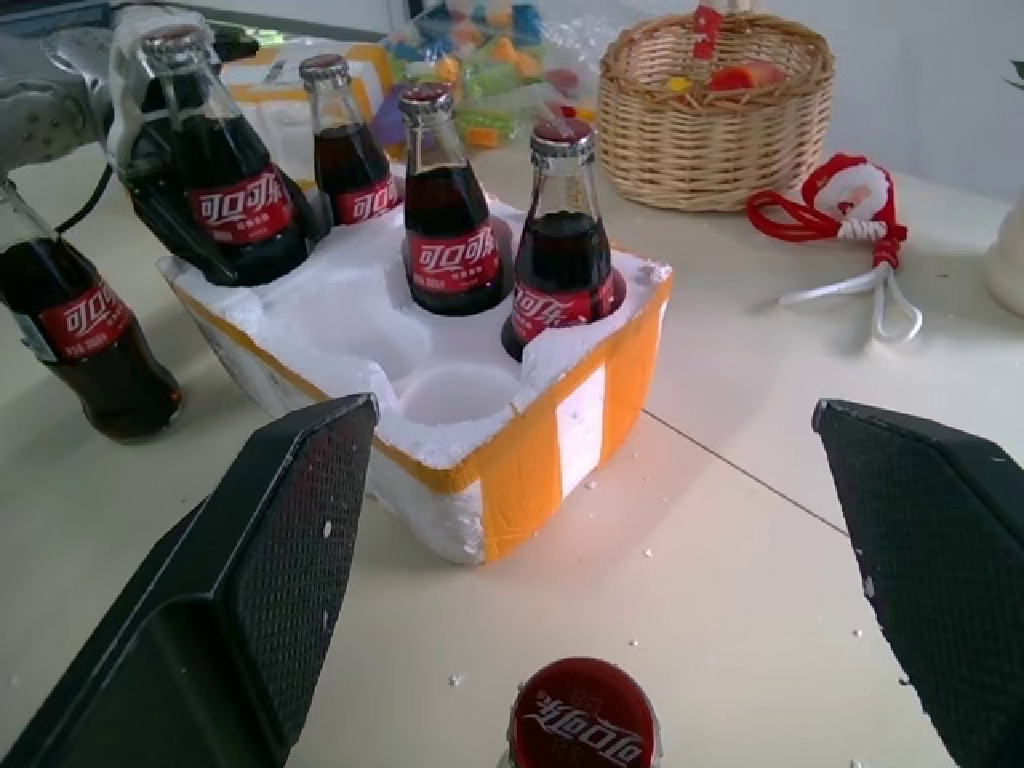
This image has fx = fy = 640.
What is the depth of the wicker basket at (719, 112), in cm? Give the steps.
Real span: about 18.7 cm
Endpoints: (599, 112), (829, 112)
Span in the image = 829 - 599 = 230 px
Distance from the camera = focal length * real span / span in the image = 640 * 18.7 / 230 = 52.0 cm
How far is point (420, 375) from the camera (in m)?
0.323
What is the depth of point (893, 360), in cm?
40.0
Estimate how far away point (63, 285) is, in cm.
33.0
